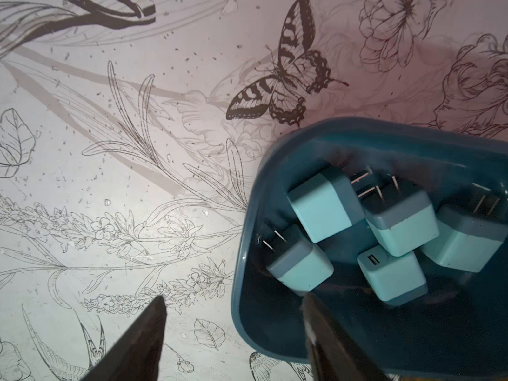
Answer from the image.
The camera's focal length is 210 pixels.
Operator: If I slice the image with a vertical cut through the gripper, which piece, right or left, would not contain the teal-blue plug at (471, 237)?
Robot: left
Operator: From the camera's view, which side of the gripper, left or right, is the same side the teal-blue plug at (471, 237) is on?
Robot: right
